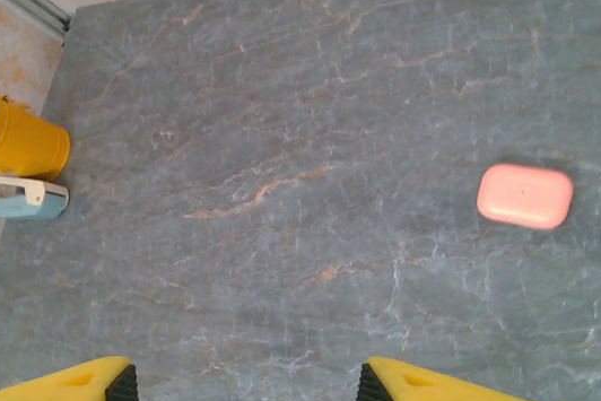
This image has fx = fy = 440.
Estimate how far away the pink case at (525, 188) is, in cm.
32.8
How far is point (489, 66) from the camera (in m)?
0.38
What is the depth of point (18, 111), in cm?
59.7
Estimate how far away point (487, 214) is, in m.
0.34
